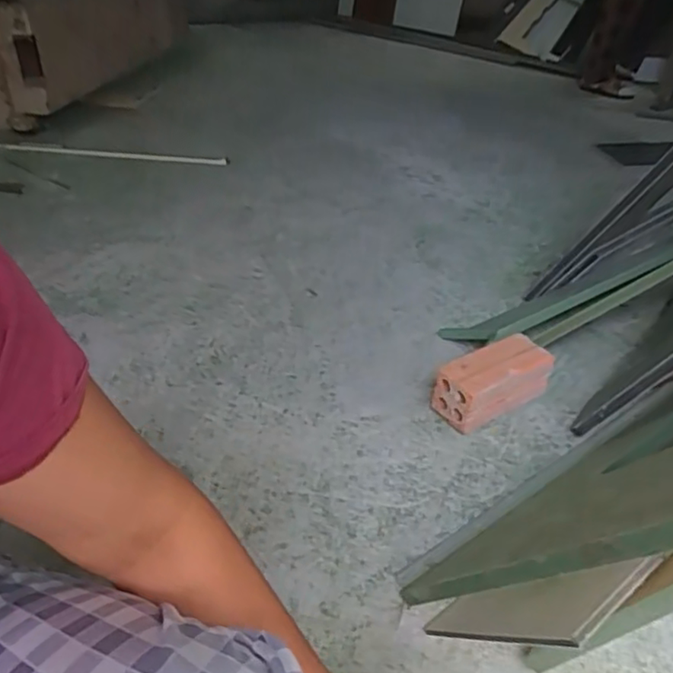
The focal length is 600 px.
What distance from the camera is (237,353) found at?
1046 millimetres

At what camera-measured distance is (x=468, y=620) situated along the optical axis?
2.047ft

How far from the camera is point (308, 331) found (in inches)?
43.22

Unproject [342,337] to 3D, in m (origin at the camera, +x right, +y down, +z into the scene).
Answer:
(0.010, 0.002, 1.097)

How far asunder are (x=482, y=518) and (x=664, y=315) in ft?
2.046

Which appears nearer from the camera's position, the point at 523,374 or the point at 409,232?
the point at 523,374

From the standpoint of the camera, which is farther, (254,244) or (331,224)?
(331,224)

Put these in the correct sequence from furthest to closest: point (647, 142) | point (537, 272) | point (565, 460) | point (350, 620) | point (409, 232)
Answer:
point (647, 142), point (409, 232), point (537, 272), point (565, 460), point (350, 620)

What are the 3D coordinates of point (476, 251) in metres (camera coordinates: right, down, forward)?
(0.318, -0.192, 1.366)

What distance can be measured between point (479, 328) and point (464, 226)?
21.85 inches

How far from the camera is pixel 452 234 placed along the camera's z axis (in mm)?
1472

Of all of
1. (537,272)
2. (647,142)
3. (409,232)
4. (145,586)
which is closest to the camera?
(145,586)

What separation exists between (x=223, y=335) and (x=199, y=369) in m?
0.099

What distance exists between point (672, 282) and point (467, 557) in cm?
82.2

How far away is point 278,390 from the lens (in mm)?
960

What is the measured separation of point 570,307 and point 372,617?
618mm

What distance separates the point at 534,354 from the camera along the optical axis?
0.900 metres

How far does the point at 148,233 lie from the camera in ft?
5.075

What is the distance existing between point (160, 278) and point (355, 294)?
0.411 metres

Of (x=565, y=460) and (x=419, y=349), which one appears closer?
(x=565, y=460)

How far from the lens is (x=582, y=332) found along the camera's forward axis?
3.677ft

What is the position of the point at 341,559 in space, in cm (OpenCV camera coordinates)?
(0.6, 26.0, 70.3)

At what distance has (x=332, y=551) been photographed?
0.713m
